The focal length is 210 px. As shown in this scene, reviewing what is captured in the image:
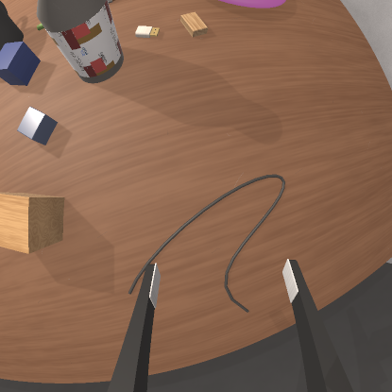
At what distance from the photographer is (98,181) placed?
20.9cm

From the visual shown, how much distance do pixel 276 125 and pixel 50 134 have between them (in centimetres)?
26.2

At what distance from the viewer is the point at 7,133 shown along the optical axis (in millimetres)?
195

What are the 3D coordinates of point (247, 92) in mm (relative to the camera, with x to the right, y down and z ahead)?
(58, -121, 227)

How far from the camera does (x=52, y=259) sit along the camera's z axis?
0.202 metres

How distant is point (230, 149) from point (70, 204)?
18.2 cm

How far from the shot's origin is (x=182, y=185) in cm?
21.8

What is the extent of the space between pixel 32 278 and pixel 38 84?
24.2 cm

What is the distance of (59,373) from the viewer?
0.639 feet

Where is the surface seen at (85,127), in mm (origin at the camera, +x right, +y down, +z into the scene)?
(-122, -77, 208)

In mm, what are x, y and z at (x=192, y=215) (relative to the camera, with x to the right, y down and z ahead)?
(-4, 20, 219)

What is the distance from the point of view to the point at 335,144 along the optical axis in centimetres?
23.9

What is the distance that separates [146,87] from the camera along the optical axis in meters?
0.215

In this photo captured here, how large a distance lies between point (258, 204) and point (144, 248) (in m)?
0.129

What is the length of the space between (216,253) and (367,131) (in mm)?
293

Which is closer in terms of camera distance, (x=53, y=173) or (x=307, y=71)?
(x=53, y=173)

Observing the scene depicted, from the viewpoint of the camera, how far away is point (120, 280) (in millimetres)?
210

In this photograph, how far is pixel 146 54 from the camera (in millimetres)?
215

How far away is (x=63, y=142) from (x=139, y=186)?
0.105 m
